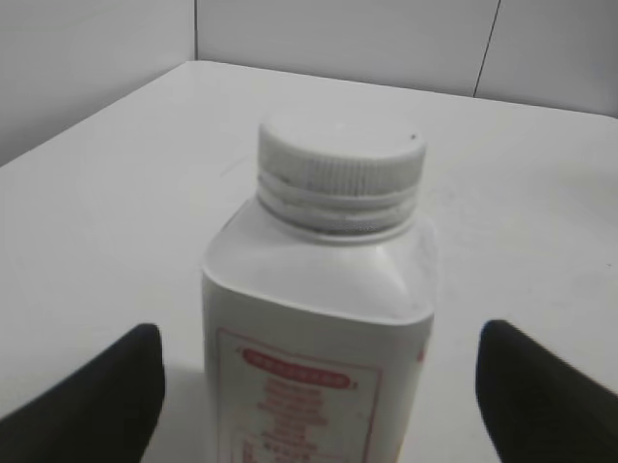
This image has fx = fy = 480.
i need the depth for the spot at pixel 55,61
About 420 millimetres.
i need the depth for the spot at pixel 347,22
About 634 millimetres.
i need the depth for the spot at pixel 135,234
About 308 millimetres.
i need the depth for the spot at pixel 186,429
About 207 millimetres.
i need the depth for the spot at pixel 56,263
About 276 millimetres.
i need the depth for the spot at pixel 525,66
About 626 millimetres.
